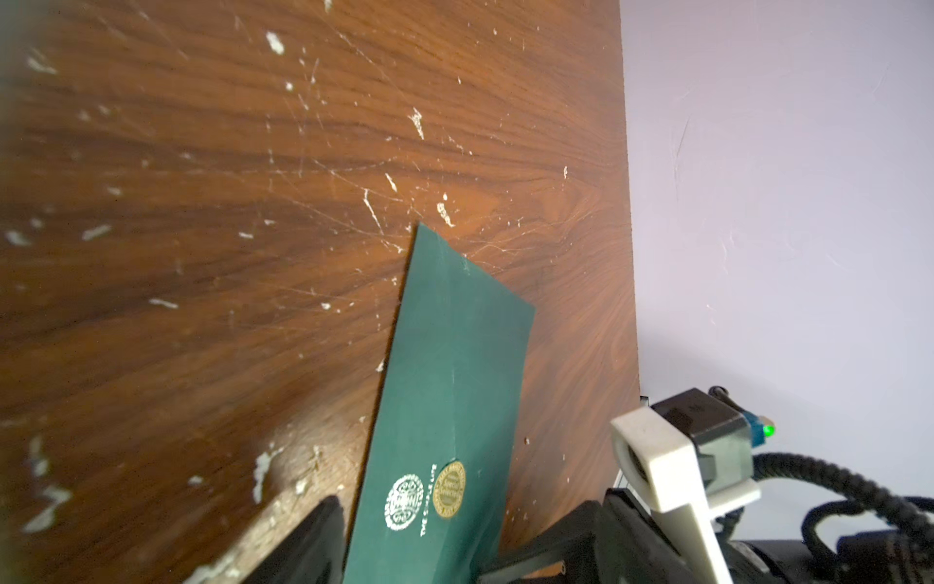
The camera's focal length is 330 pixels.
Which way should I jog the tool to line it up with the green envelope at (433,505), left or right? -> Left
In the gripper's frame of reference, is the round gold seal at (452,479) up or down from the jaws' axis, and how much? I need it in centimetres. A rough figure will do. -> 5 cm down
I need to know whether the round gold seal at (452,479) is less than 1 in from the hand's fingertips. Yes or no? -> No
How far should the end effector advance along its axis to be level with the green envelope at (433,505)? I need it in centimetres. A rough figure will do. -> 4 cm
